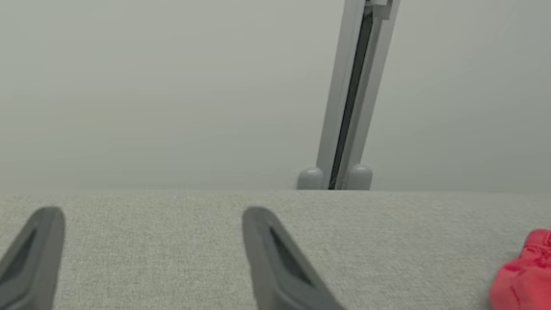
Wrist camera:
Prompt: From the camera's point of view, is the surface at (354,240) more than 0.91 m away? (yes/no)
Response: no

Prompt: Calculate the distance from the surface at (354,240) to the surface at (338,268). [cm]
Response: approx. 4.9 cm

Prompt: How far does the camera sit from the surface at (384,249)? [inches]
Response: approx. 14.3 in

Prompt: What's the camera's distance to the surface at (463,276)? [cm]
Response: approx. 34.0 cm

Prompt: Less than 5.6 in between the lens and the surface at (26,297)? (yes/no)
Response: yes

